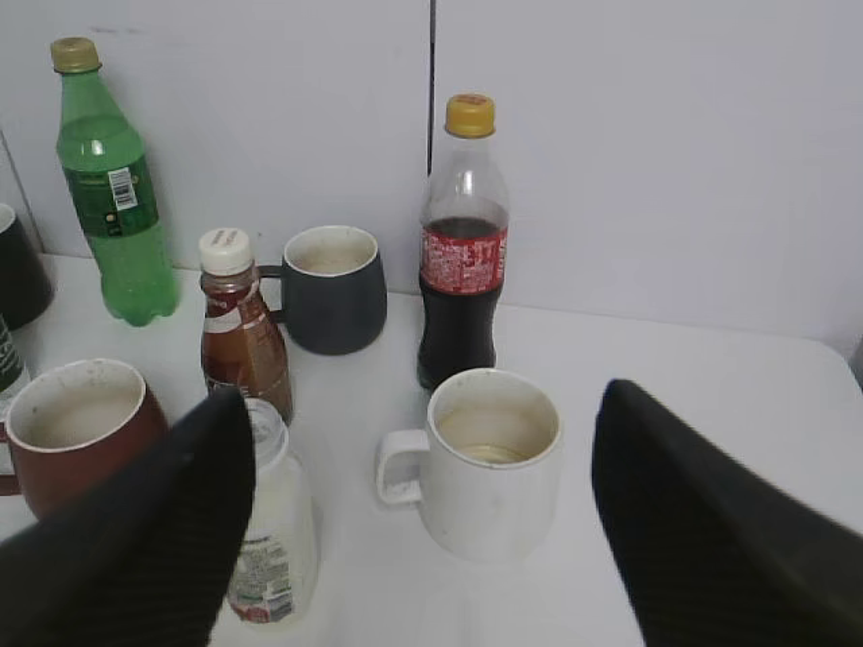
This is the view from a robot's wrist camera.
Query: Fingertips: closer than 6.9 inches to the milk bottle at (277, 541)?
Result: No.
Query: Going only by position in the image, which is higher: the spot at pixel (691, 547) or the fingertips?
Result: The fingertips.
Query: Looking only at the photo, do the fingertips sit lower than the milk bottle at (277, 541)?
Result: No.
